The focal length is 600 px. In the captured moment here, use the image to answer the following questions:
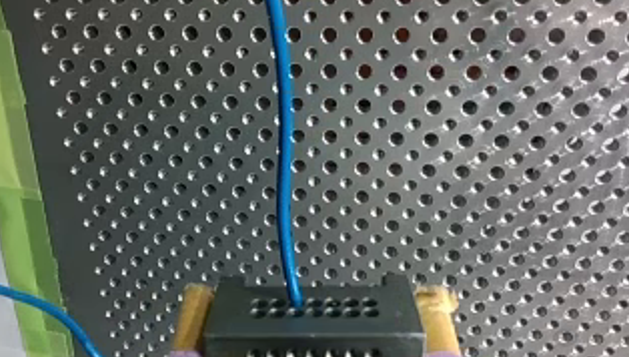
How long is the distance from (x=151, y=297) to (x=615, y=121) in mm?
328

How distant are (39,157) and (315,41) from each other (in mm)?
202

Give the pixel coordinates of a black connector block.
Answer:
(313, 327)

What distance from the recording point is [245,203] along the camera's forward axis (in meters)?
0.396

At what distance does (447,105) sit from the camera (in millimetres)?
350

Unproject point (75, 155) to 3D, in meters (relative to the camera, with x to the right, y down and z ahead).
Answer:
(-0.157, -0.015, 0.398)

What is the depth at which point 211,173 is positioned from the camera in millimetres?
389

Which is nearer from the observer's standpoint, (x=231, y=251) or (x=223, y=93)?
(x=223, y=93)

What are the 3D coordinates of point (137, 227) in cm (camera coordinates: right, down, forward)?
(-12.3, 3.4, 41.6)

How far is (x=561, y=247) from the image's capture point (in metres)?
0.379

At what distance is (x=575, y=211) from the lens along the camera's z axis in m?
0.367

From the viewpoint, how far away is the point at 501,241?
0.386 meters

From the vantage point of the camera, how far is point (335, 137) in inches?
14.67

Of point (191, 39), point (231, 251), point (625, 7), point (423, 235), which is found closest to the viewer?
point (625, 7)

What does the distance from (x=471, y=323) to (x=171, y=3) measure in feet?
0.928

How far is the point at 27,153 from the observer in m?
0.402

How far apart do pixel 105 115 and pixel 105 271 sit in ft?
0.403

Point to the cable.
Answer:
(283,143)

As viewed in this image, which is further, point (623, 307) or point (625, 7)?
point (623, 307)
